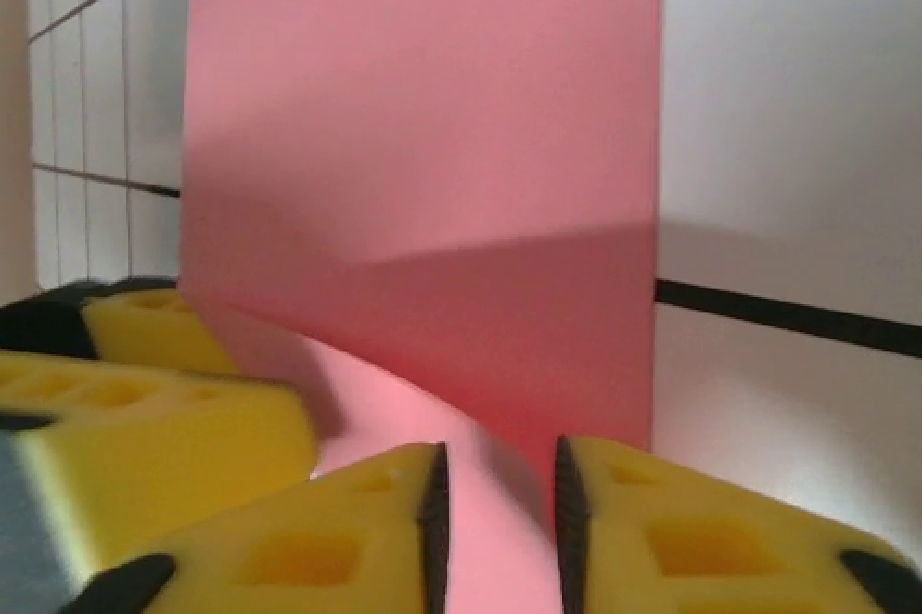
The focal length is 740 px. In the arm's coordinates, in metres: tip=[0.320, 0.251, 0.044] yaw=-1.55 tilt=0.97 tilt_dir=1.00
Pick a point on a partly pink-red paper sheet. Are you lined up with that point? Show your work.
Partly pink-red paper sheet: pixel (423, 60)
Spot straight below the gripper: (673, 426)
Gap right in the image ≈ -0.051 m
Gap up in the image ≈ 0.066 m
Image right, in the arm's axes = (cos(yaw), sin(yaw)) = (cos(-1.55), sin(-1.55)) = (0.021, -1.000)
Image up, in the arm's axes = (-sin(yaw), cos(yaw)) = (1.000, 0.021)
Move = gap right · image right + gap up · image up = -0.051 · (0.021, -1.000) + 0.066 · (1.000, 0.021) = (0.065, 0.052) m
Goal = tip + move = (0.320, 0.251) + (0.065, 0.052) = (0.385, 0.303) m
Length of the move = √(0.065² + 0.052²) = 0.083 m
Lined up (within 0.02 m)? 0.083 ≥ 0.02, so no
